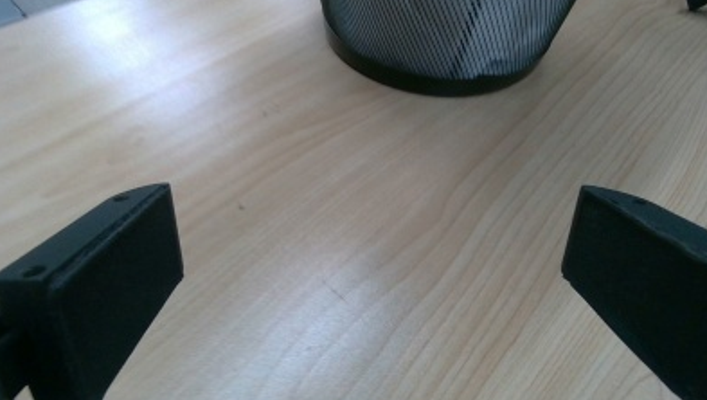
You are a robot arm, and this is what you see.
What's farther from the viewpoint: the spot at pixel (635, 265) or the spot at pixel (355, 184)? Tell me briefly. The spot at pixel (355, 184), I'd say.
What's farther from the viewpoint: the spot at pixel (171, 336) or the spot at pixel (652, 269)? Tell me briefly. The spot at pixel (171, 336), I'd say.
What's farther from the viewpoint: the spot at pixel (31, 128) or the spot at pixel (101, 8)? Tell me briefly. The spot at pixel (101, 8), I'd say.
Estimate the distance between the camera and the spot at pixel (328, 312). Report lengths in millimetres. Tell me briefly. 192 mm from the camera.
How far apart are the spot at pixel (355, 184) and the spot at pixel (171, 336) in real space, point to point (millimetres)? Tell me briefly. Estimated: 128 mm.
